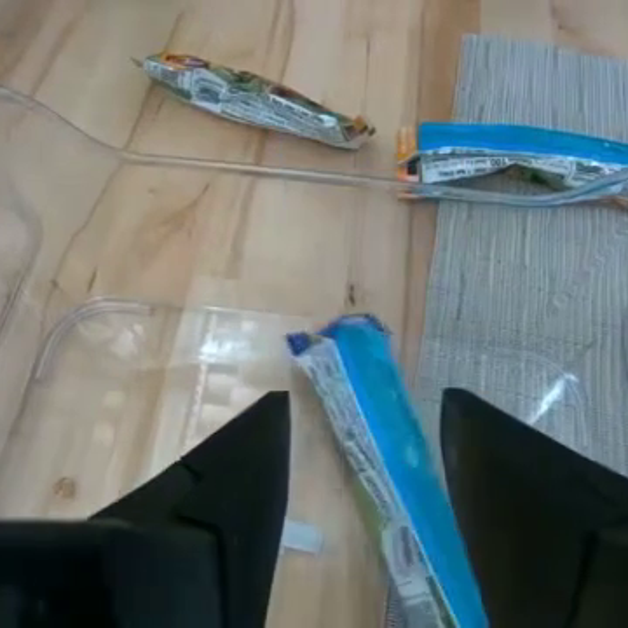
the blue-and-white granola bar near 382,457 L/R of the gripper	right
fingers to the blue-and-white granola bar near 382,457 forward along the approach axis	0.08 meters
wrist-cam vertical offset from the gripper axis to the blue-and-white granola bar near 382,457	down by 0.06 meters
